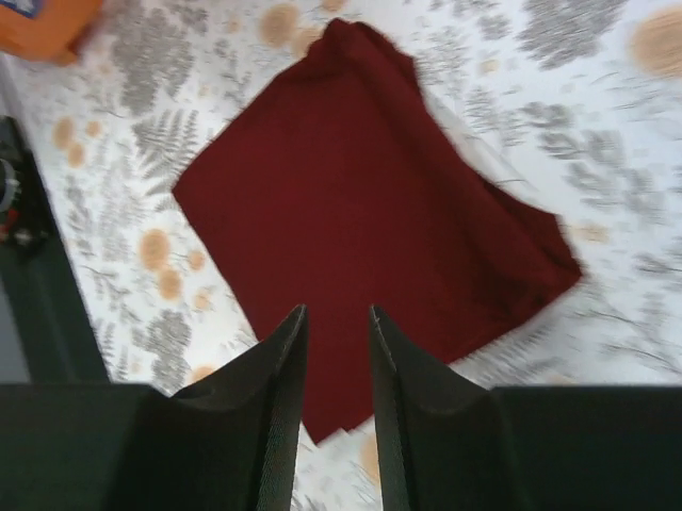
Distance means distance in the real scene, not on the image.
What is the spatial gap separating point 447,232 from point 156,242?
28.2 cm

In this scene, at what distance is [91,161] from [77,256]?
106 millimetres

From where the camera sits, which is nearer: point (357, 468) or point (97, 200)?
point (357, 468)

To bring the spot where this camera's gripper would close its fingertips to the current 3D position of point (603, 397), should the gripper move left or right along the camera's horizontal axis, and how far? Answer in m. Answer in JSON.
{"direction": "right", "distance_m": 0.023}

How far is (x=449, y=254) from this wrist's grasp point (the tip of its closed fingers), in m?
0.147

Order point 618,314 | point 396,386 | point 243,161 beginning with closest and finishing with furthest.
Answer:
point 396,386
point 618,314
point 243,161

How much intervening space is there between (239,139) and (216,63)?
110 millimetres

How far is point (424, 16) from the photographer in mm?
307

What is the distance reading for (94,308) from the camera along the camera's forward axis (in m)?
0.440

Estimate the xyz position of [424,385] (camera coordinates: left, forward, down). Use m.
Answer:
(-0.016, 0.079, 0.024)

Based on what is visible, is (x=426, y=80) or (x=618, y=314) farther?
(x=426, y=80)

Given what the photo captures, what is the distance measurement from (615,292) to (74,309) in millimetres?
502

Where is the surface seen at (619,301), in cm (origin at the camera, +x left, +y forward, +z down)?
(-16.2, 24.2, 2.4)

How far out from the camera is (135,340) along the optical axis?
40.9cm

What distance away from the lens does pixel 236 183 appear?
1.127 ft

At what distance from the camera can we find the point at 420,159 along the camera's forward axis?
0.926ft

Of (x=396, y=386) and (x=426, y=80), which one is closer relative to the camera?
(x=396, y=386)

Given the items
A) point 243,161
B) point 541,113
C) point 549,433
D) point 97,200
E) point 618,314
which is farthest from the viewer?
point 97,200

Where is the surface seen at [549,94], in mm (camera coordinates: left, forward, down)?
(-134, 267, -107)

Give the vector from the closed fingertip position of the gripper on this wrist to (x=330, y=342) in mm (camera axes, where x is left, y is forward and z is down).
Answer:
(6, 154, 40)

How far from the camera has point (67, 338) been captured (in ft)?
1.493

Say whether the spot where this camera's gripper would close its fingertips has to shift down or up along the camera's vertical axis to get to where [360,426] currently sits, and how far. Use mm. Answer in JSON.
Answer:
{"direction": "down", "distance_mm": 100}

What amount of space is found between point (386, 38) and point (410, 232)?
149 mm

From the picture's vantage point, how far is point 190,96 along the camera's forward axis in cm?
40.3

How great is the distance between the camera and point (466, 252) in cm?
27.1

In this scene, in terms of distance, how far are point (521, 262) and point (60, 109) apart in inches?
21.19

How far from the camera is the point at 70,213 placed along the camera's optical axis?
46.9 cm
